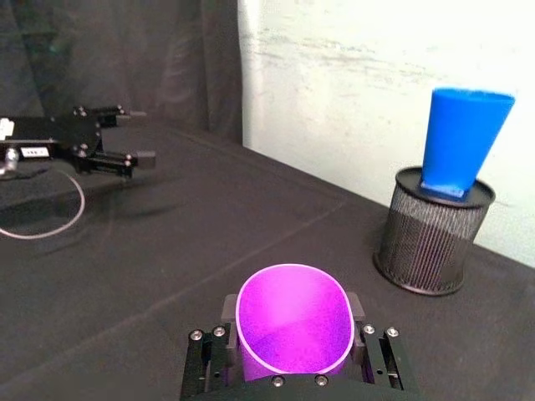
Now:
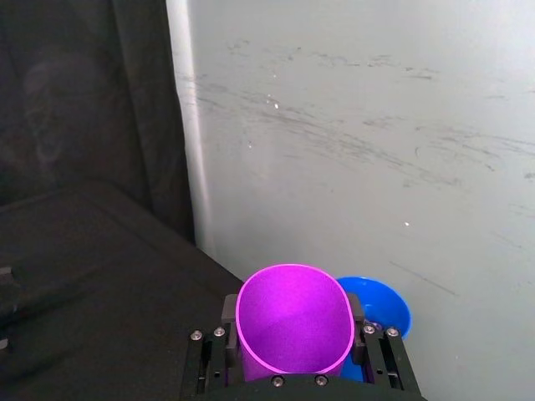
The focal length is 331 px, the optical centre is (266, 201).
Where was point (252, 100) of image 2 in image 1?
[312, 46]
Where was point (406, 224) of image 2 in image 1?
hidden
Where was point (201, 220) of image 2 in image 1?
hidden
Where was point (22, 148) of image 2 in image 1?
[110, 79]
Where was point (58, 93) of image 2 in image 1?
[144, 31]
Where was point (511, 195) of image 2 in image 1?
out of view
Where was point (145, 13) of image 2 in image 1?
out of view
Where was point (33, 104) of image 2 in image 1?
[122, 39]
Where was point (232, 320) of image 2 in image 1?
on the gripper
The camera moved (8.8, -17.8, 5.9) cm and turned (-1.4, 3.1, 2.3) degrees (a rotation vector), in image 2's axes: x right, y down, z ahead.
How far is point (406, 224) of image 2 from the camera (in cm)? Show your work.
Match in image 1: hidden, so can't triangulate
Depth ≈ 56.5 cm
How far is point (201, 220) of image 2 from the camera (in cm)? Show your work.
Match in image 1: hidden, so can't triangulate
Depth ≈ 110.9 cm
